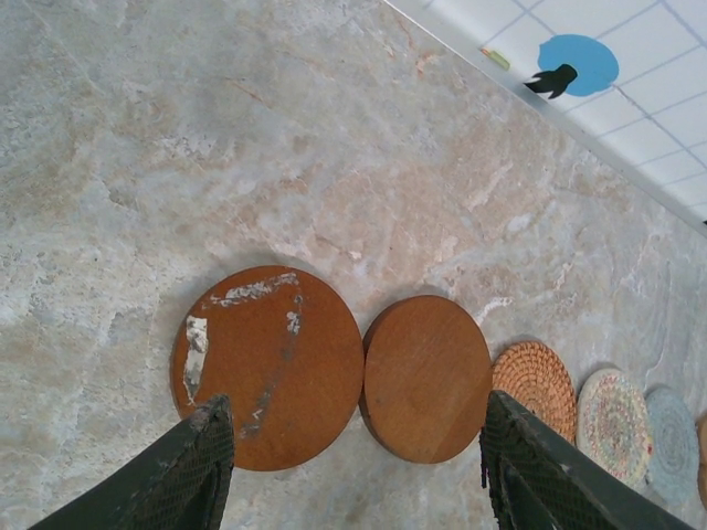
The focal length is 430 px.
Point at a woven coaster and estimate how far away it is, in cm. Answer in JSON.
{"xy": [538, 382], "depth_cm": 34.7}
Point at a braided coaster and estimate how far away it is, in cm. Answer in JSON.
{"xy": [615, 424], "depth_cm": 38.5}
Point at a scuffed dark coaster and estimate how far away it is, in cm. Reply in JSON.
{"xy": [267, 366], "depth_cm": 23.2}
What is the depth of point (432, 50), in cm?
35.8
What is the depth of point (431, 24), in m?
0.374
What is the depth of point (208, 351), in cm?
21.8
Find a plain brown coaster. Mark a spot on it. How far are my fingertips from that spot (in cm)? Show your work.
Where the fingertips would meet: at (358, 416), depth ≈ 9.6 cm
Plain brown coaster: at (428, 377), depth ≈ 28.5 cm
Ahead = object depth − fingertip depth = 28.5 − 9.6 = 18.9 cm
Right of the fingertips ≈ 4.9 cm
Down from the fingertips ≈ 3.9 cm
Distance = √(ahead² + right² + down²) = √(18.9² + 4.9² + 3.9²) = 19.9 cm
